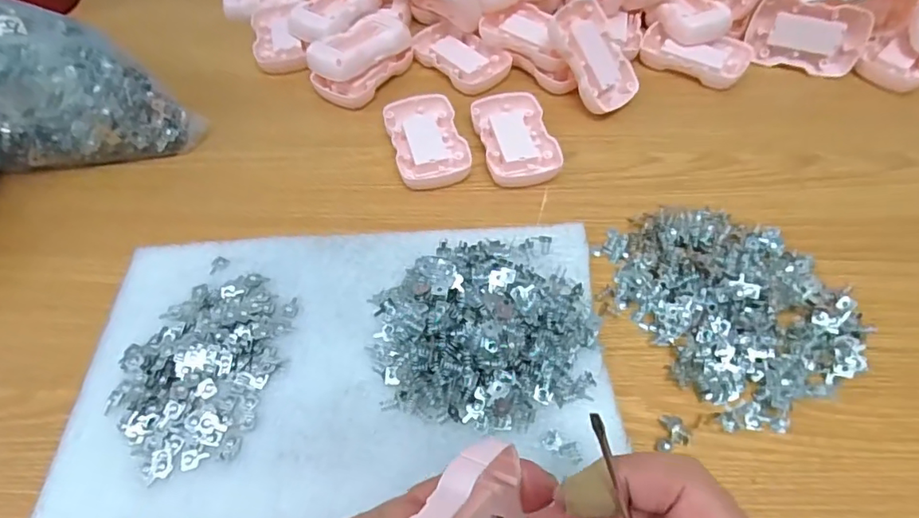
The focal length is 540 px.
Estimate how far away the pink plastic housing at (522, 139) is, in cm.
42.0
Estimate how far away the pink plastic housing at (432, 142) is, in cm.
42.2
